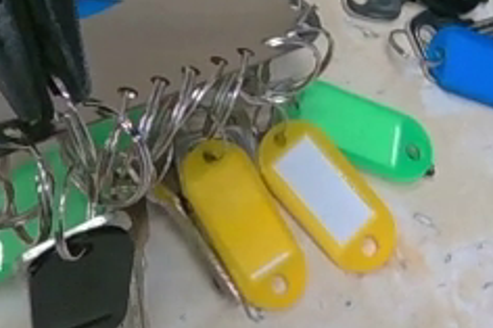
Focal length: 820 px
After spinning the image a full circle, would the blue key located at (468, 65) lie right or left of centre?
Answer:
Right.
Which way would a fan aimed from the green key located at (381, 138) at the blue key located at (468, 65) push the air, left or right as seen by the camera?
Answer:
Right.
